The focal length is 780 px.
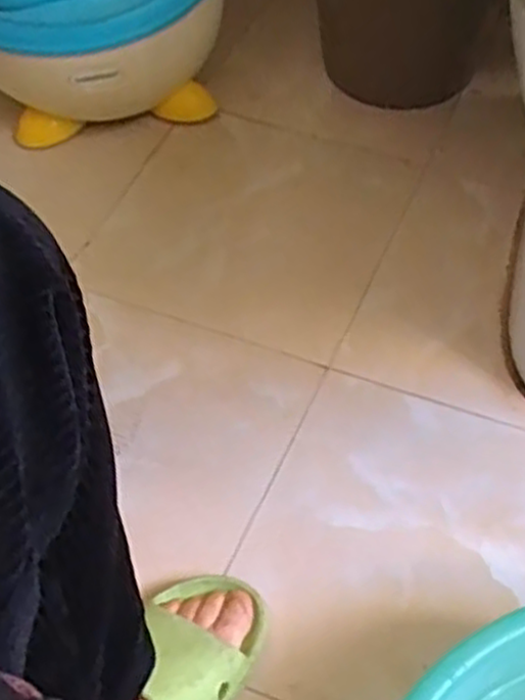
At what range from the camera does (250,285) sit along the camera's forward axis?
816 millimetres

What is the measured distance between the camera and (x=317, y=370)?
0.740 m

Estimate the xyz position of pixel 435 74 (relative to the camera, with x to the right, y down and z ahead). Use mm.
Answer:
(215, -336, 963)

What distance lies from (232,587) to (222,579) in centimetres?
1.2

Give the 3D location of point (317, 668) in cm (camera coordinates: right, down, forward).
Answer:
(4.1, 23.9, 56.3)

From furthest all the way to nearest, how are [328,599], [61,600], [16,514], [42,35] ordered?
[42,35], [328,599], [61,600], [16,514]

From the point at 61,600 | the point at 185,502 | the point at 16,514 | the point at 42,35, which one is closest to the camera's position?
the point at 16,514

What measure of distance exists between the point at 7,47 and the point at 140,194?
18.7 centimetres

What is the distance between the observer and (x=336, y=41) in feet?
3.171

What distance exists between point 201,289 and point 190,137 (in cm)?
23.3

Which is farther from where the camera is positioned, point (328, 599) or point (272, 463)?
point (272, 463)

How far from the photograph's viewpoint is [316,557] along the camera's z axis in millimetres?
620

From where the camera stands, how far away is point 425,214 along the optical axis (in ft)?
2.818

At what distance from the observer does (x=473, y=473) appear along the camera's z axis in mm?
648

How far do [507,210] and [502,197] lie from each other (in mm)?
20

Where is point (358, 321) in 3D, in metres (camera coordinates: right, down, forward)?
(0.096, -0.028, 0.772)

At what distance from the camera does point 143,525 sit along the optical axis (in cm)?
65.3

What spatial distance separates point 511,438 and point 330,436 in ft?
0.534

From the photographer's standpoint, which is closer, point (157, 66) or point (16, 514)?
point (16, 514)

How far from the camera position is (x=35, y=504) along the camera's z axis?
11.22 inches

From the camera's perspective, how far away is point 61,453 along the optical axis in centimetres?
28.7

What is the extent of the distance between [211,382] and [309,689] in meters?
0.302

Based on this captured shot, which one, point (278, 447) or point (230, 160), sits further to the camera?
point (230, 160)
